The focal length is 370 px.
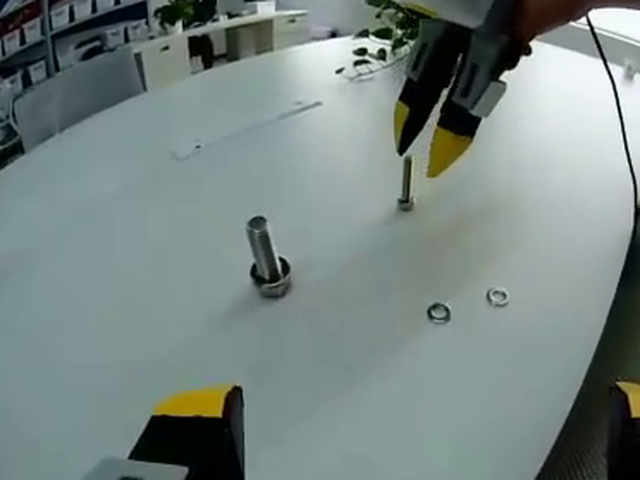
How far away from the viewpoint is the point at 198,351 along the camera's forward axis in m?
0.26

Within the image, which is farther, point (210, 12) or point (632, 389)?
point (210, 12)

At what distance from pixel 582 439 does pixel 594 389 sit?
4.9 cm

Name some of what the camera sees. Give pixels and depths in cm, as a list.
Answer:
- small bolt (408, 181): 35.6 cm

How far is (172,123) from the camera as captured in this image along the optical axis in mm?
677

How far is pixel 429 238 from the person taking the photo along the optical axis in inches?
13.21

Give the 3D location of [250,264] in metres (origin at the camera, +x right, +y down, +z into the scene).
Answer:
(-0.065, 0.022, 0.334)

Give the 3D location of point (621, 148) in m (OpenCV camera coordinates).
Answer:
(0.533, -0.171, 0.475)

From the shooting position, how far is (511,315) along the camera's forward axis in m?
0.25

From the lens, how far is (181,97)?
83.5cm

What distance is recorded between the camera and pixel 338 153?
491mm

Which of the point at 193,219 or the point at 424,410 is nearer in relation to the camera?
the point at 424,410

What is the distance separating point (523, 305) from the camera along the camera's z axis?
258mm

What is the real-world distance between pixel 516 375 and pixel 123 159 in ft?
2.15

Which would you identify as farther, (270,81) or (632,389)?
(270,81)

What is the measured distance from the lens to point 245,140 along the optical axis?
1.845ft

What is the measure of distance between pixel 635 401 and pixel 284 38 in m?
3.31

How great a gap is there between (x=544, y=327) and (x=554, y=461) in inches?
4.40
